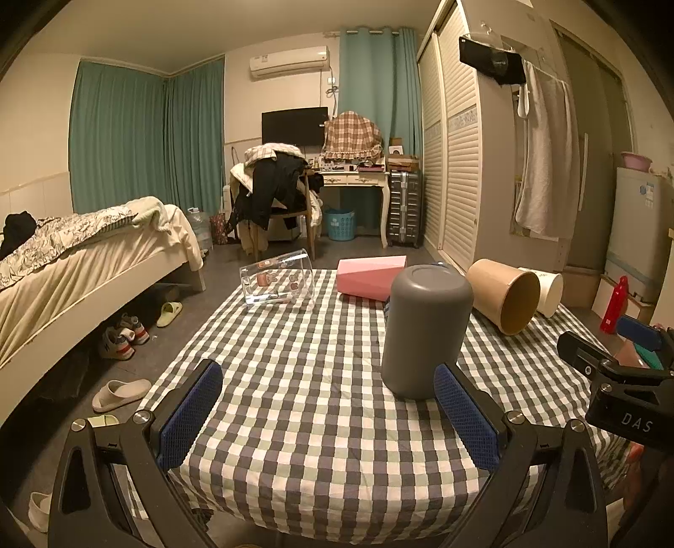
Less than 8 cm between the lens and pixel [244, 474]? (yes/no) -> No
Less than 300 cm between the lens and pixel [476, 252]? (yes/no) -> Yes
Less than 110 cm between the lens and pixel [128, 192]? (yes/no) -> No
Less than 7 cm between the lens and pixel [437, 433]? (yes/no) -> No
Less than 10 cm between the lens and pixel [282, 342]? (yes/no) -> No
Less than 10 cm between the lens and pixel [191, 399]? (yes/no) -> Yes
